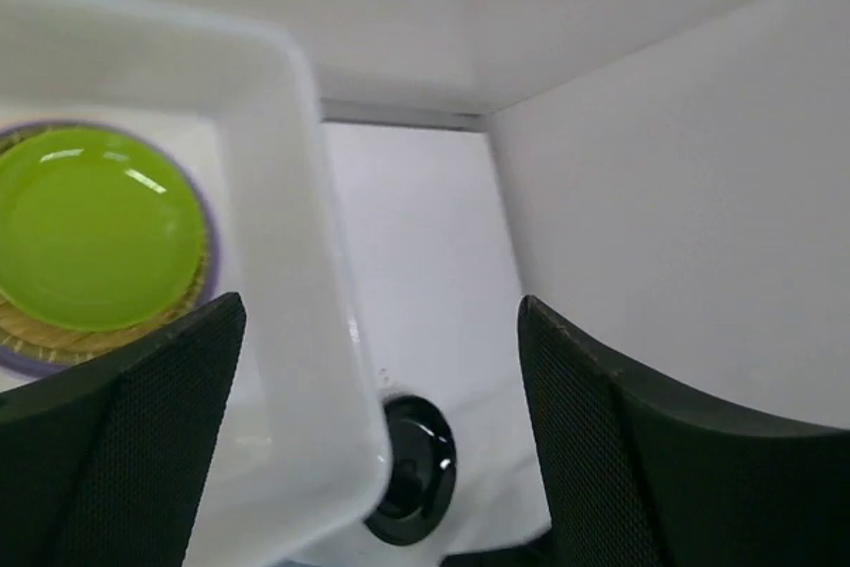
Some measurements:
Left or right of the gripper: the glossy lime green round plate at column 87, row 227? Left.
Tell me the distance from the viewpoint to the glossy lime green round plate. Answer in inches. ~15.8 in.
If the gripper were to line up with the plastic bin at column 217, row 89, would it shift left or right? Left.
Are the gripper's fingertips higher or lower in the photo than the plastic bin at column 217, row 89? Lower.
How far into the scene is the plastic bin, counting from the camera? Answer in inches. ~19.0 in.
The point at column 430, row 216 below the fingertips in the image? No.
